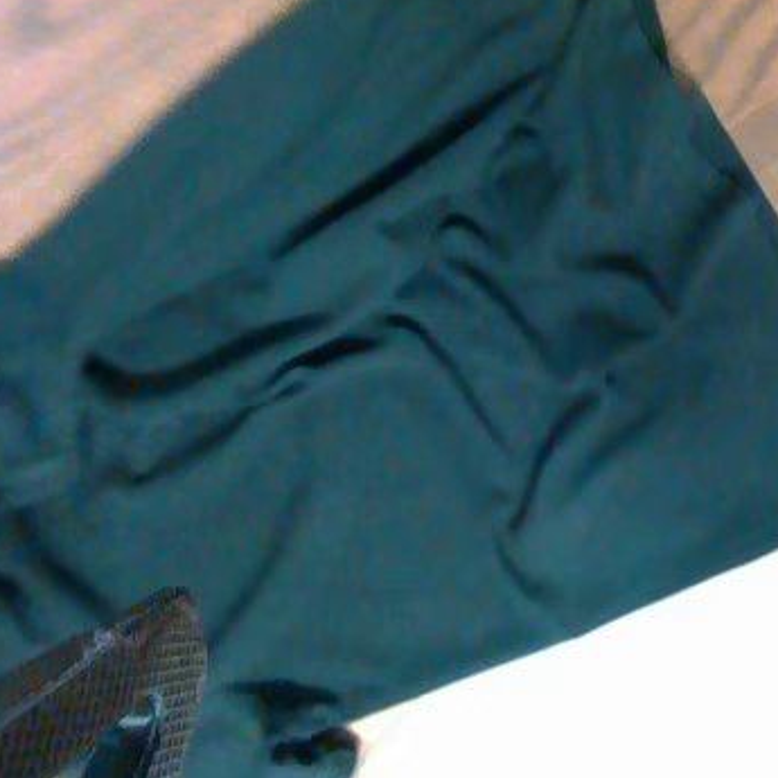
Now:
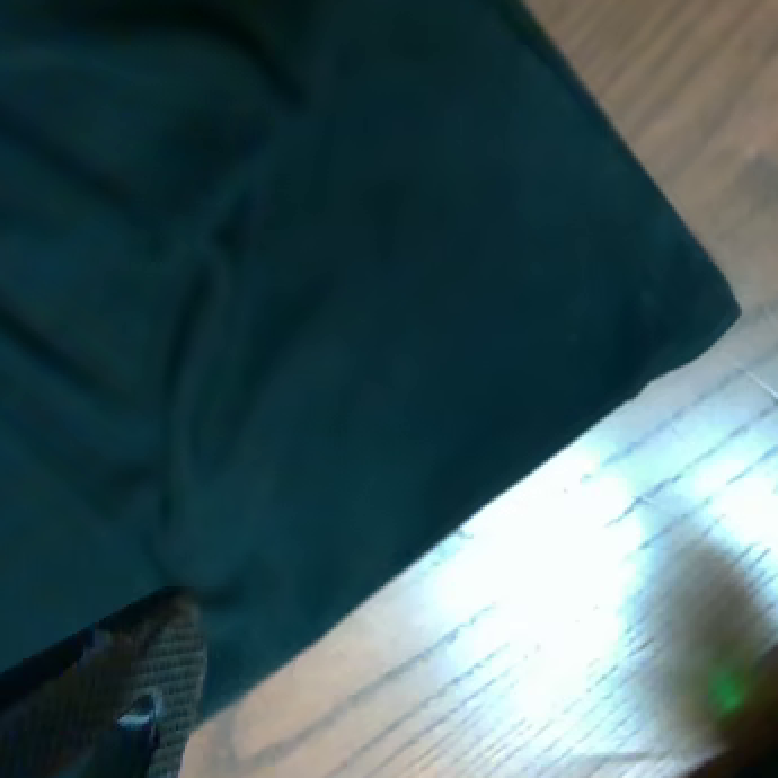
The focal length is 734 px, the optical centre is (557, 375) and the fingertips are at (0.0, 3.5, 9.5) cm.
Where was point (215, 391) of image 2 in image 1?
[569, 462]
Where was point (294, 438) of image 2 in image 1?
[607, 503]
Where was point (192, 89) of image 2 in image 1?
[611, 297]
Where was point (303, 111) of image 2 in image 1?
[673, 319]
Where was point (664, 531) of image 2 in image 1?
out of view
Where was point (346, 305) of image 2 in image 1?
[663, 434]
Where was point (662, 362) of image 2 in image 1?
out of view
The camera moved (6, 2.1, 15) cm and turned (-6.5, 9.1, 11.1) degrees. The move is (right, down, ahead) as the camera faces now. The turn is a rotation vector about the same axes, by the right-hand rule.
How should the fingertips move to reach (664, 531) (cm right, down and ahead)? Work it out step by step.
In image 1: out of view, so can't triangulate
Depth by eye ≈ 28.5 cm
Right of the camera = (x − centre x) × depth / focal length = (664 − 557) × 28.5 / 734 = 4.2 cm
Down from the camera = (y − centre y) × depth / focal length = (531 − 375) × 28.5 / 734 = 6.1 cm
Offset = (right, down, depth) − fingertips = (4.2, 6.1, 28.5) − (0.0, 3.5, 9.5) = (4.2, 2.6, 19.0) cm
If I closed now, would that point be between the fingertips? no
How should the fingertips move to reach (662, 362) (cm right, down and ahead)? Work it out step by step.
In image 1: out of view, so can't triangulate
Depth by eye ≈ 26.4 cm
Right of the camera = (x − centre x) × depth / focal length = (662 − 557) × 26.4 / 734 = 3.8 cm
Down from the camera = (y − centre y) × depth / focal length = (362 − 375) × 26.4 / 734 = -0.5 cm
Offset = (right, down, depth) − fingertips = (3.8, -0.5, 26.4) − (0.0, 3.5, 9.5) = (3.8, -4.0, 16.9) cm
If I closed now, would that point be between the fingertips? no
